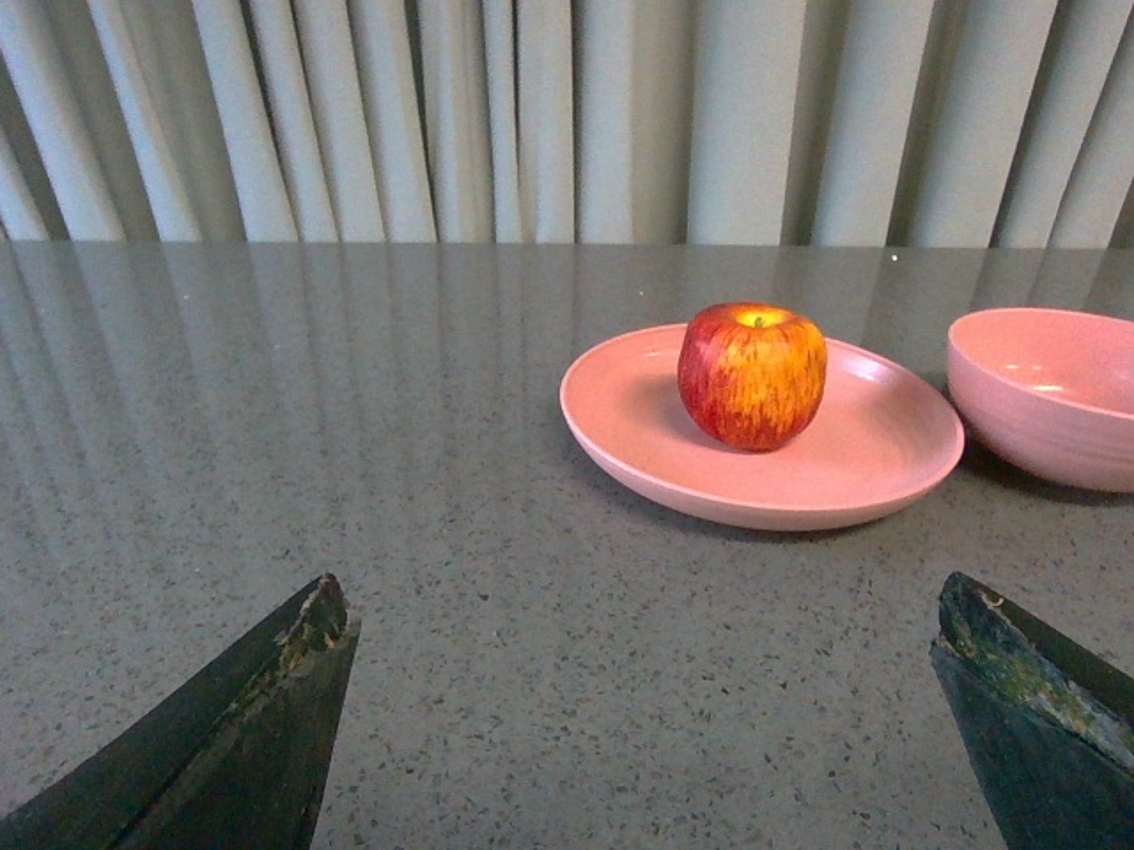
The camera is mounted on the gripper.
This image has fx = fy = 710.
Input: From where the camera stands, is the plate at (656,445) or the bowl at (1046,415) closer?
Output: The bowl.
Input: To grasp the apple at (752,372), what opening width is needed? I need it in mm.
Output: Approximately 68 mm.
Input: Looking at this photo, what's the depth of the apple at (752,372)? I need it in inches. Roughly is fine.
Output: 13 in.
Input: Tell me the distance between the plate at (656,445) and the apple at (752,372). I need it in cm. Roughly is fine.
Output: That's roughly 6 cm.
